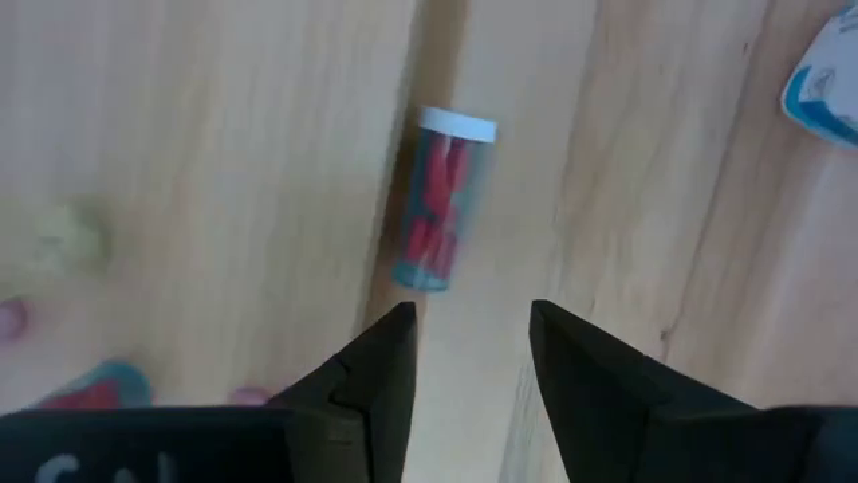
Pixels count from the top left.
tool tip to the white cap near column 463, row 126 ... 0.073 meters
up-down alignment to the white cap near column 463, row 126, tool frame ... up: 0.043 meters
